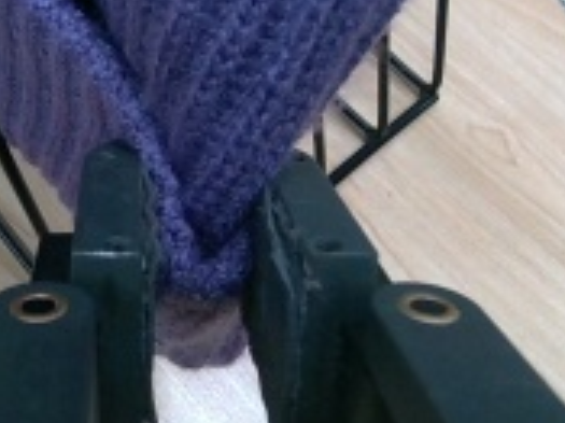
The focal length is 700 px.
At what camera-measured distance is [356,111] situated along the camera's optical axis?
0.880 feet

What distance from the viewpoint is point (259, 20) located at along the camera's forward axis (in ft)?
0.223

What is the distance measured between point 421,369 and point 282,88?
2.9 centimetres

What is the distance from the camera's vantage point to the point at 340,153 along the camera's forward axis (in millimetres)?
260

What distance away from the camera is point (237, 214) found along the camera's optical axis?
0.271ft

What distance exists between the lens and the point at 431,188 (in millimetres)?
265

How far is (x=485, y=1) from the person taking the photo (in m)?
0.304

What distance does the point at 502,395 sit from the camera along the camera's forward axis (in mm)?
61

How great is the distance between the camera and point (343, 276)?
7.3 centimetres

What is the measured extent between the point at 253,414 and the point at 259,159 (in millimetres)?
159

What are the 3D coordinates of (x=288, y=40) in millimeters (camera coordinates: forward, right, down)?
(69, 1, -17)

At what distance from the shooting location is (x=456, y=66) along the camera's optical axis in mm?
288

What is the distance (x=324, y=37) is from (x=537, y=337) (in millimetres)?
208

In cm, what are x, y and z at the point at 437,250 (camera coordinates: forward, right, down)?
(25.7, 5.1, 1.3)

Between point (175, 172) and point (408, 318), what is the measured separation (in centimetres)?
3.1

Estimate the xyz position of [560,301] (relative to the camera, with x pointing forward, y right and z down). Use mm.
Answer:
(261, 90, 29)
